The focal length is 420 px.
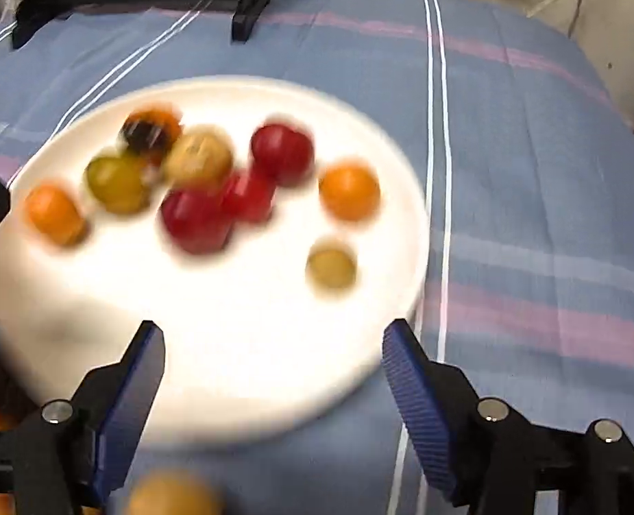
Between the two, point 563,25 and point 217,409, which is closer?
point 217,409

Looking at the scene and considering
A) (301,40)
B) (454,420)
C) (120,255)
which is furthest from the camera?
(301,40)

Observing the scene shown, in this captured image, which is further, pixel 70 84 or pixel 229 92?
pixel 70 84

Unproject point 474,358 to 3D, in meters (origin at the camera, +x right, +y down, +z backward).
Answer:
(0.082, 0.053, -0.204)

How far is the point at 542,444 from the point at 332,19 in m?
0.48

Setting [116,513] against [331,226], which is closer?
[116,513]

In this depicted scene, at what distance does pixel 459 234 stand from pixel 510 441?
0.20m

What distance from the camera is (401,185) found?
0.24 metres

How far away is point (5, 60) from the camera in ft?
1.29

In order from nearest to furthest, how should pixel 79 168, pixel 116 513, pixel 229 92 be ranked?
pixel 116 513 < pixel 79 168 < pixel 229 92

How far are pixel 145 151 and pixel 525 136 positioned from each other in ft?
0.96

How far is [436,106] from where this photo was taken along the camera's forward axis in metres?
0.33

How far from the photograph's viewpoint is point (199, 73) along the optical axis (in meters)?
0.37

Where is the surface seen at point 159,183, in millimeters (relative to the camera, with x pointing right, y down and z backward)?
(-103, -48, -260)

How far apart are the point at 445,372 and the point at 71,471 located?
84 mm

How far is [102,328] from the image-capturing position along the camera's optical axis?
0.660ft

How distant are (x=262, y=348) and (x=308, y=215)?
0.09 metres

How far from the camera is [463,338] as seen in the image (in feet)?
0.69

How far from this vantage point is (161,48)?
0.40 meters

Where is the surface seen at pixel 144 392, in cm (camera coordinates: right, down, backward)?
(-4.3, 3.5, -9.7)

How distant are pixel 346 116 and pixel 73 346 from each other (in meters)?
0.22

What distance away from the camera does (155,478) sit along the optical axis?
5.64 inches

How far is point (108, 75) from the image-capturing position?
13.96 inches
